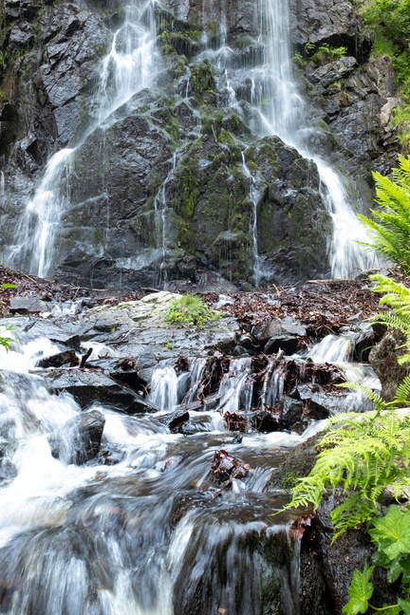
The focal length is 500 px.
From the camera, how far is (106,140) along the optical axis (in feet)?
42.1

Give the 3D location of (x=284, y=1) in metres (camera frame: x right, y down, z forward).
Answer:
(2.65, -10.24, 15.90)

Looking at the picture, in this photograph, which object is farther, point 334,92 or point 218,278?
point 334,92

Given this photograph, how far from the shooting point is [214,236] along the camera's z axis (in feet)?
40.7

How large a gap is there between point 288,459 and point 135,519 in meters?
1.22

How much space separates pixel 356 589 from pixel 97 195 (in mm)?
11623

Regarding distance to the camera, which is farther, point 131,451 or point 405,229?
point 131,451

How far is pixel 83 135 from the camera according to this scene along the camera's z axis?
45.4ft

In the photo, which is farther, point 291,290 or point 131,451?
point 291,290

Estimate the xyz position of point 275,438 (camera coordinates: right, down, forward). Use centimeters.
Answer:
(71, 130, 508)

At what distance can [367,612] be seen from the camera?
8.13ft

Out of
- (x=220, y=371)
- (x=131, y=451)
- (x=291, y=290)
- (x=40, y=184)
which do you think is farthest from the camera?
(x=40, y=184)

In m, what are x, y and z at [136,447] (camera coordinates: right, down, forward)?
(-0.69, 1.41, 5.20)

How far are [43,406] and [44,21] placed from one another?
14334mm

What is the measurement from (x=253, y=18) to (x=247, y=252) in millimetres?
8634

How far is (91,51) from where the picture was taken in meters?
14.7

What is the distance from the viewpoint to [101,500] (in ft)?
13.2

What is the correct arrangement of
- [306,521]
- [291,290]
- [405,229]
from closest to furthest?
[306,521]
[405,229]
[291,290]

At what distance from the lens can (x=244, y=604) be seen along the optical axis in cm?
296

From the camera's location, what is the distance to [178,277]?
12270 millimetres

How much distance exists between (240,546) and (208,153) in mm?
11095

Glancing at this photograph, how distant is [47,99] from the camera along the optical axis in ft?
47.2

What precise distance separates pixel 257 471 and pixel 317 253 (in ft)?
29.9
